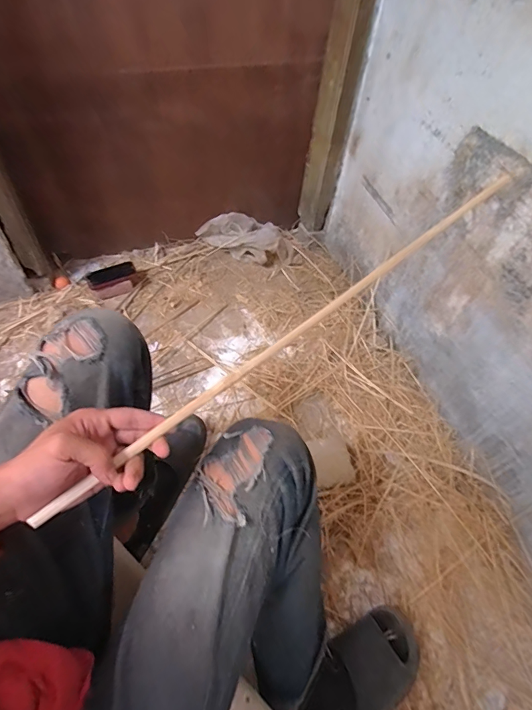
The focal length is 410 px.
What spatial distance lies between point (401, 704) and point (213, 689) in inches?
19.86

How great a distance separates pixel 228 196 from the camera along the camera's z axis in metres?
1.309

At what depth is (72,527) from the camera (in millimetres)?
449

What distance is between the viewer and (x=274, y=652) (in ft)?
1.731

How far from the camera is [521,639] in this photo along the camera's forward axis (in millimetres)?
756

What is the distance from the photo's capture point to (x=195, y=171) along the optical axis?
121.3 centimetres

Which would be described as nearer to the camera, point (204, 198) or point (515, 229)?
point (515, 229)

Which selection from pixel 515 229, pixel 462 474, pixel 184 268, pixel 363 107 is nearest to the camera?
pixel 515 229

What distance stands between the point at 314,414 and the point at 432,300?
0.379m

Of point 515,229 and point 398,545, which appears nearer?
point 515,229

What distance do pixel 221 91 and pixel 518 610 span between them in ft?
4.338

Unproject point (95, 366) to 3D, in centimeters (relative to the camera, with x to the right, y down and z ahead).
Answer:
(-18.8, 1.3, 44.6)

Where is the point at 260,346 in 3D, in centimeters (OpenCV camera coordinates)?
(-1.5, -2.4, 110.7)

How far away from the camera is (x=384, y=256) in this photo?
104.7 cm

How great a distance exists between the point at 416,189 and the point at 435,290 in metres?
0.230

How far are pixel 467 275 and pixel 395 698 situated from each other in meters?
0.749

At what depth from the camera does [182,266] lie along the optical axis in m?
1.252

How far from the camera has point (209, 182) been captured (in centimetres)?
125.8

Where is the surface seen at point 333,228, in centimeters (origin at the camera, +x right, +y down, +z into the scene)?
(21.7, -40.4, 129.6)

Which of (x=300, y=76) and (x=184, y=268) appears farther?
(x=184, y=268)

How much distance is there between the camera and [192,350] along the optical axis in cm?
107.1

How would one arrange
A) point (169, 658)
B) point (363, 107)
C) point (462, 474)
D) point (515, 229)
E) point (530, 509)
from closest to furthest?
point (169, 658) → point (515, 229) → point (530, 509) → point (462, 474) → point (363, 107)

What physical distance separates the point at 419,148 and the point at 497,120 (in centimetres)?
19.7
